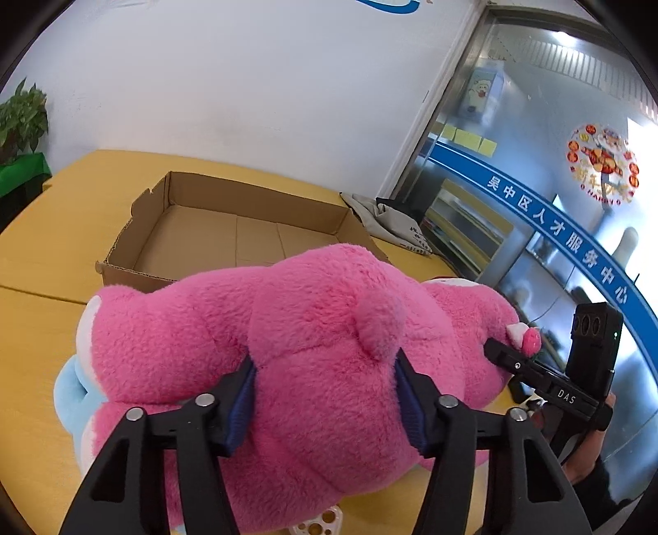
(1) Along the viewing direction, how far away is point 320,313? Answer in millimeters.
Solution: Estimated at 104 mm.
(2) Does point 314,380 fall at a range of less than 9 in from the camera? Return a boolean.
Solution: True
